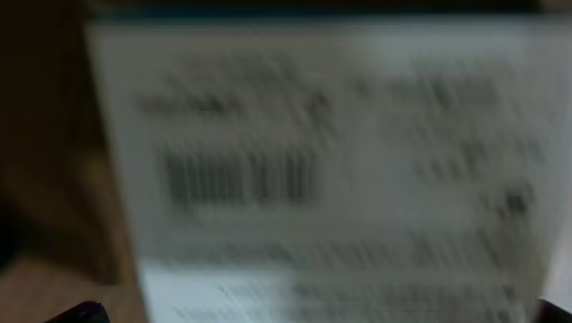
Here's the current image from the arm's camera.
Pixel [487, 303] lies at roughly 3.1 in from the camera.
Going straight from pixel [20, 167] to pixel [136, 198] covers 1.6 in.
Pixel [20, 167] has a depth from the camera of 3.8 in.
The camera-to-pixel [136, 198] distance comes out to 2.9 in.
